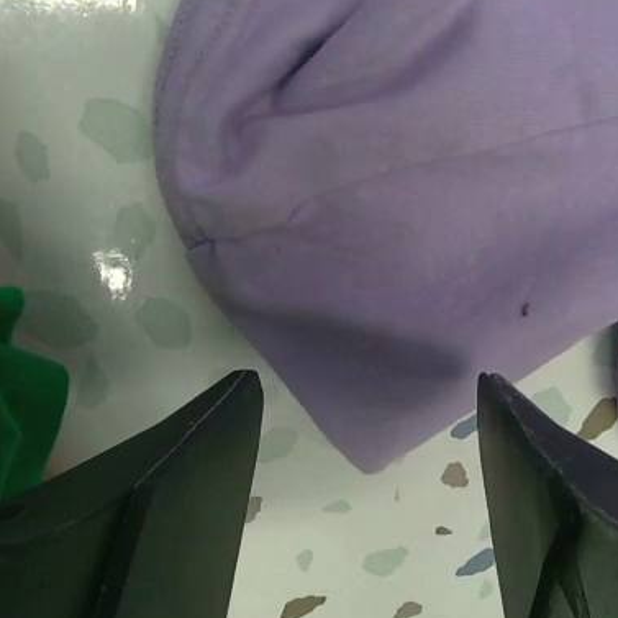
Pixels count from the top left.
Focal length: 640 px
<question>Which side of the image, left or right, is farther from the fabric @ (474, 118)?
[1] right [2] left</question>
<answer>[2]</answer>
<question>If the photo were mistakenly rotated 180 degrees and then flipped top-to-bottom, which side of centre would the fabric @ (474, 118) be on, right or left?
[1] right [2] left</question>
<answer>[2]</answer>
